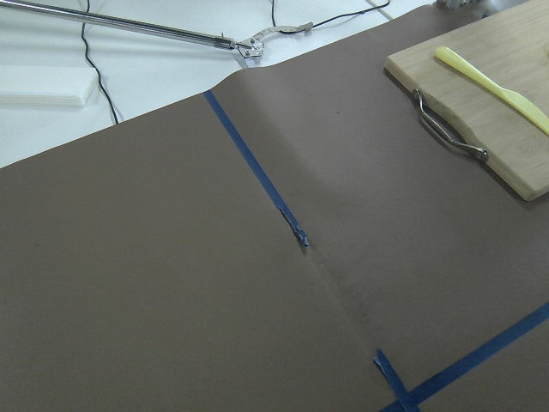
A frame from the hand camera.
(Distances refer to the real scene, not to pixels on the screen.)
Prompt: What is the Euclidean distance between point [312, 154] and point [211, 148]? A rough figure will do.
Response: roughly 113 millimeters

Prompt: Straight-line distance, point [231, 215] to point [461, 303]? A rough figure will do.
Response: roughly 223 millimeters

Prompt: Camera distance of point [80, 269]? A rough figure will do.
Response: roughly 373 millimeters

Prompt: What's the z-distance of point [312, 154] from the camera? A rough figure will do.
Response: roughly 436 millimeters

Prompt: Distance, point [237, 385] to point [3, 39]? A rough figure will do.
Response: roughly 815 millimeters

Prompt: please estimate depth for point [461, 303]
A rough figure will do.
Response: roughly 339 millimeters

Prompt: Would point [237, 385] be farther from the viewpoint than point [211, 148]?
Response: no

